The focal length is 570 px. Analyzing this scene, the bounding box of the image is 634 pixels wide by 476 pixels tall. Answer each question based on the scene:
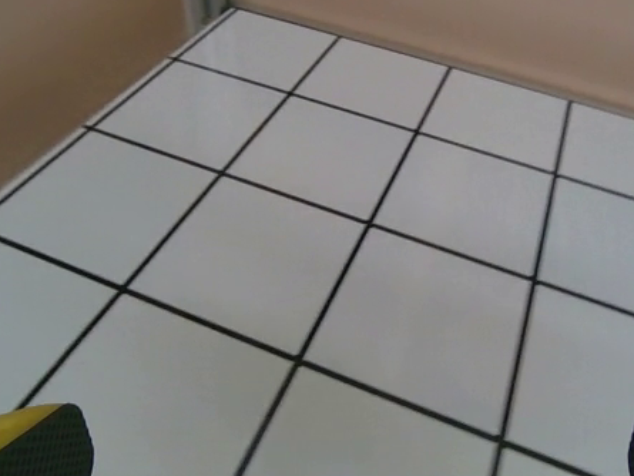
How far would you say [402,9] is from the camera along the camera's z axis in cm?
47.8

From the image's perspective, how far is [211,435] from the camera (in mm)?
246

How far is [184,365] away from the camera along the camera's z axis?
0.269 m

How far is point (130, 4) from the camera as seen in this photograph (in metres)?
0.440

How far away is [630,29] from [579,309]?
0.252 metres

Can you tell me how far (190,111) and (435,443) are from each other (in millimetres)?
276

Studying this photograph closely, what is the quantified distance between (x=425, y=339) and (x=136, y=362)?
0.458 ft

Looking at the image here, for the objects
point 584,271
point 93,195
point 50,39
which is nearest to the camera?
point 584,271

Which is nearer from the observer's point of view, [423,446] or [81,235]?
[423,446]

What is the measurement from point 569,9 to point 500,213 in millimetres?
198

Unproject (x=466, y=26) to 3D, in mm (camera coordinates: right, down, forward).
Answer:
(127, -179, 466)

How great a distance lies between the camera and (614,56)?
0.432 m

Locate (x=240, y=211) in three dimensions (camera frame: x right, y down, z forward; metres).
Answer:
(-0.045, -0.016, 0.338)

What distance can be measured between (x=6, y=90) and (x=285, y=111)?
0.584 ft

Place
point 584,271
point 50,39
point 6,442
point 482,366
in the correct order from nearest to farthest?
point 6,442, point 482,366, point 584,271, point 50,39

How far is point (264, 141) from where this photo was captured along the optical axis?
0.383 metres

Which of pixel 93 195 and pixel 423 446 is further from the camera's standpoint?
pixel 93 195

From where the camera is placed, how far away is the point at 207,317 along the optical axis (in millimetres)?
287

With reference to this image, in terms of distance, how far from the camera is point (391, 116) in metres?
0.410

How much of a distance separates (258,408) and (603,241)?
0.228m

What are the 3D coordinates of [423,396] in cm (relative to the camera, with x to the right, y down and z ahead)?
(5.0, 7.4, 26.2)

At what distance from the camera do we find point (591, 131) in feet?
1.343

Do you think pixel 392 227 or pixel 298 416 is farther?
pixel 392 227
